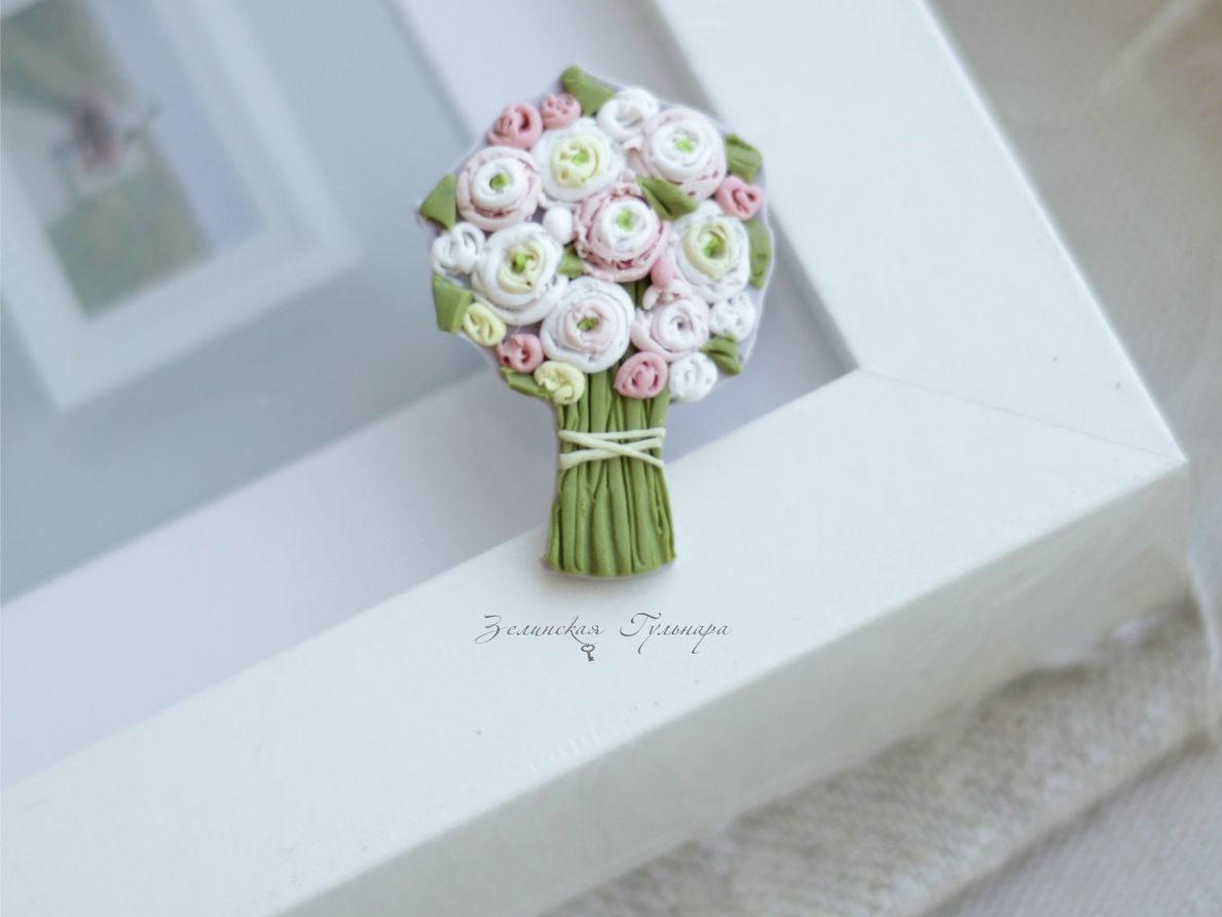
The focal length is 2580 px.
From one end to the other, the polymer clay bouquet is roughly 2 inches.
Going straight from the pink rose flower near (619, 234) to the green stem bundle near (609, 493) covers 1 inch.
